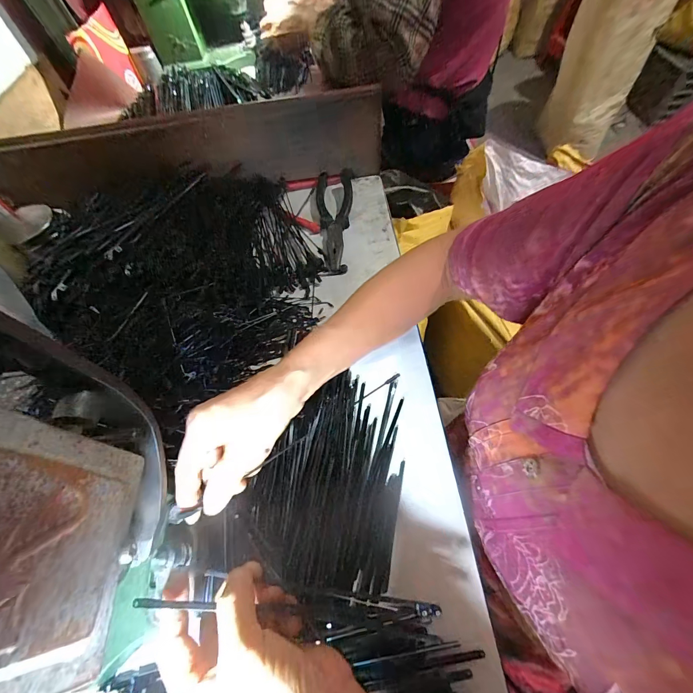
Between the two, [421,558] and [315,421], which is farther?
[315,421]

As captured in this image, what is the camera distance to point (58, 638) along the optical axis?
120mm

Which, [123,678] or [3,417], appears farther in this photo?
[123,678]

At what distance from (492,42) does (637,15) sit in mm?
1040

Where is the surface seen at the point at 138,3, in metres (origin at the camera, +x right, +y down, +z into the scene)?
(-0.401, -0.660, 0.645)

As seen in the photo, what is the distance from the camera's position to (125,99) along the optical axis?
0.700 meters

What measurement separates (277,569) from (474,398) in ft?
0.690

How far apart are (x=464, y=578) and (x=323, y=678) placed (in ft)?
0.459

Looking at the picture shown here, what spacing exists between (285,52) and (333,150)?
420 mm

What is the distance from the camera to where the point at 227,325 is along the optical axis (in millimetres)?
375

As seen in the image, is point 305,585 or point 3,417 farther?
point 305,585

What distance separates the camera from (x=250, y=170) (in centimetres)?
49.6

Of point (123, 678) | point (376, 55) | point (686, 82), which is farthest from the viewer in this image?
point (686, 82)

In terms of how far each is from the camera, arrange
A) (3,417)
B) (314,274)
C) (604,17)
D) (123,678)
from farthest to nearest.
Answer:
(604,17) → (314,274) → (123,678) → (3,417)

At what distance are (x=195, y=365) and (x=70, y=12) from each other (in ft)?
2.391

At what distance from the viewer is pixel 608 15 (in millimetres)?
1241

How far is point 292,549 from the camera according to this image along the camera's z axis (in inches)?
10.78

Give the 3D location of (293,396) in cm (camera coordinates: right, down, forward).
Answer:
(-4.0, 3.8, 25.5)

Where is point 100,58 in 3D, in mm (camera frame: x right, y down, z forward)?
(-466, -546, 635)

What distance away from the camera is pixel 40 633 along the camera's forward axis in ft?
0.374

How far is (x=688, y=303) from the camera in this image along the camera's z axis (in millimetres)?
153

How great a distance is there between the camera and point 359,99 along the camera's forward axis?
1.461 feet

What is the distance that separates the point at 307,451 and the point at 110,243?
1.106 feet
